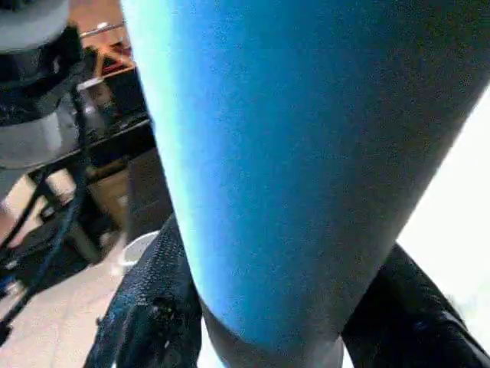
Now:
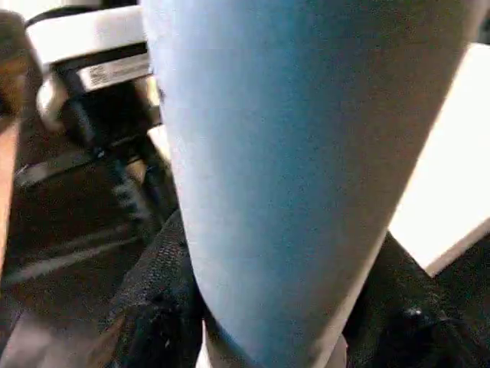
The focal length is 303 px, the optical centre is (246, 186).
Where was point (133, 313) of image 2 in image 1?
on the gripper
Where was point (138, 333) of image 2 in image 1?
on the gripper
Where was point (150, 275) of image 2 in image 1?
on the gripper
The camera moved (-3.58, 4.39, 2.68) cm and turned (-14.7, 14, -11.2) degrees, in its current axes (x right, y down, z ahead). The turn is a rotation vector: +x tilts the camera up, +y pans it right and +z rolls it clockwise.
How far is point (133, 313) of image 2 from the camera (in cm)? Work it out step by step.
In image 1: it moves with the camera, so can't triangulate
Depth by eye ≈ 6.1 cm
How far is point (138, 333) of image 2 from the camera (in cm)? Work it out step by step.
In image 1: it moves with the camera, so can't triangulate
Depth by eye ≈ 5.8 cm
